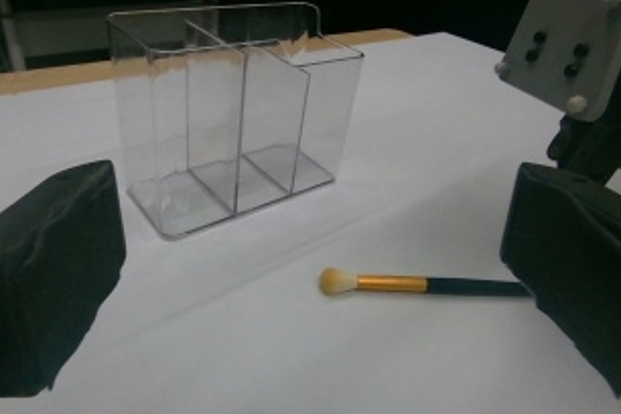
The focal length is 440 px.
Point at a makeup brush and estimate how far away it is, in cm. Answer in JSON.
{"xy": [339, 281], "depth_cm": 21.6}
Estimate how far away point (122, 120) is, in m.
0.232
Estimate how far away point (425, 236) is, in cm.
26.4
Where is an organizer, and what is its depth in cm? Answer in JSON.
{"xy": [234, 82], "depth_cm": 20.4}
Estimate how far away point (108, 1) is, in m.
1.907
